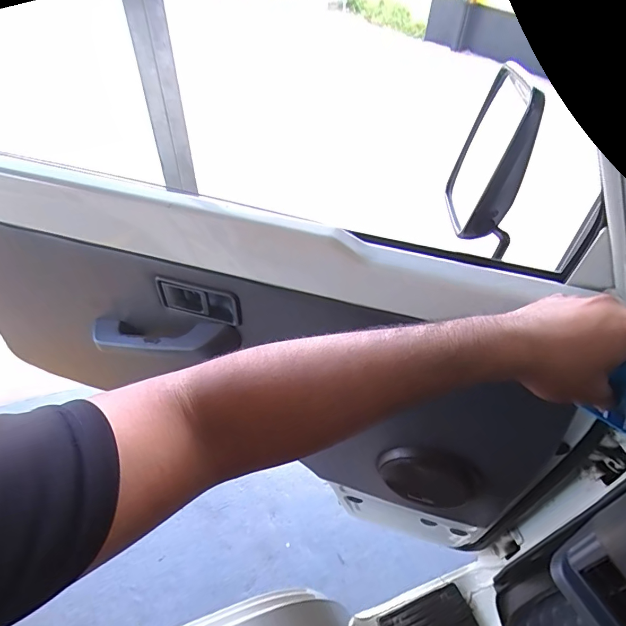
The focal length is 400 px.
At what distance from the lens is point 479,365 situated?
0.947 feet

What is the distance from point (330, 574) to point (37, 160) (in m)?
1.509

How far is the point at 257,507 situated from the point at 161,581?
1.289ft

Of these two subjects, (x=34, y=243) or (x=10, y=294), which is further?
(x=10, y=294)

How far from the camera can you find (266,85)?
14.64 inches

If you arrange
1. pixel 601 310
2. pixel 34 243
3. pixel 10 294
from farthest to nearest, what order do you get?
1. pixel 10 294
2. pixel 34 243
3. pixel 601 310

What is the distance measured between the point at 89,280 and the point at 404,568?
1.538m

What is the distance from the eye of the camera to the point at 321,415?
0.282m

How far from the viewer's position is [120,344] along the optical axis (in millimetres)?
591

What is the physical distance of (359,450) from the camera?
77.3 cm

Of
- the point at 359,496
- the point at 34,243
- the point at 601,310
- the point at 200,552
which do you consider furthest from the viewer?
the point at 200,552

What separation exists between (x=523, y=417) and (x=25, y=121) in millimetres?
704

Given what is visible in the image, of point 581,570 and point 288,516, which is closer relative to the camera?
point 581,570

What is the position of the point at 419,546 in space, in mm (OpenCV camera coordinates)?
(410, 900, 1556)

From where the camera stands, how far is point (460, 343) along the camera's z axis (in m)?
0.287

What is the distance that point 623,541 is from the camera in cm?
29.2

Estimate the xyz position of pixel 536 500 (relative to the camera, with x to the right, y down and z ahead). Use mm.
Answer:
(374, 312, 673)

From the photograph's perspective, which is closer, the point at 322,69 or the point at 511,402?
the point at 322,69

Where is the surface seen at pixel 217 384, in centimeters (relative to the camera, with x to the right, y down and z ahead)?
(-6.3, 4.8, 26.8)

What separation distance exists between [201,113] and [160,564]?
1.569 m

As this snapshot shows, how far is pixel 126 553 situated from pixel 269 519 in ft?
1.643

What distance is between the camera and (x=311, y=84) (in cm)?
42.7

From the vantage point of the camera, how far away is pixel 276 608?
616mm
